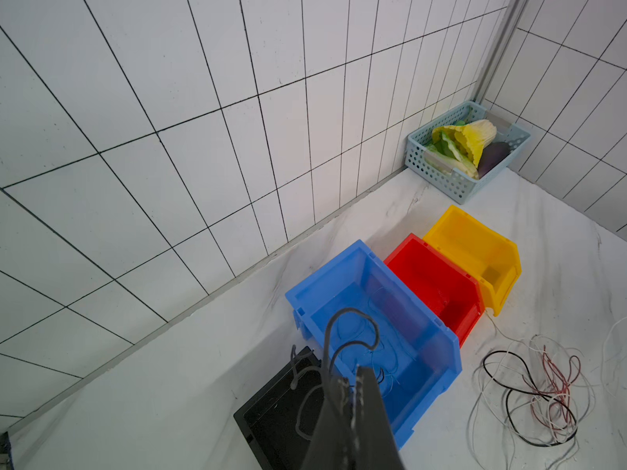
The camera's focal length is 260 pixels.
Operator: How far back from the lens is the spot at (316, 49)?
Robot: About 342 millimetres.
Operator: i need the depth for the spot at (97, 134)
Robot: I'd say 261 millimetres.
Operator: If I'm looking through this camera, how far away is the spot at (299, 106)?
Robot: Roughly 380 millimetres.
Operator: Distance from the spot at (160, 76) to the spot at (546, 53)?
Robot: Looks like 793 millimetres.
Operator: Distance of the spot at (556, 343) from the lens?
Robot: It's 437 millimetres away.
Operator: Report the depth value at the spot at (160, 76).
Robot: About 261 millimetres from the camera.
